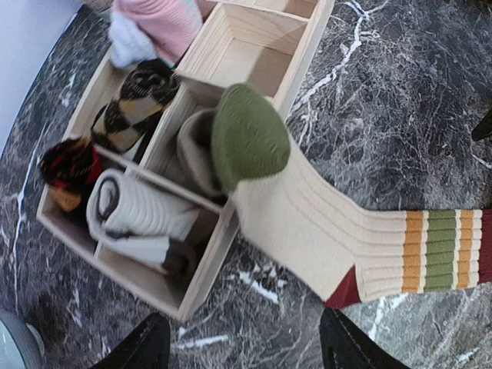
Q1. For someone behind the camera facing the same way, is the pink sock located at [171, 22] on their right-hand side?
A1. No

Q2. Turning the photo upside down by spinning it 180 degrees, on which side would the pink sock located at [171, 22] appear, left or right?
A2. Right

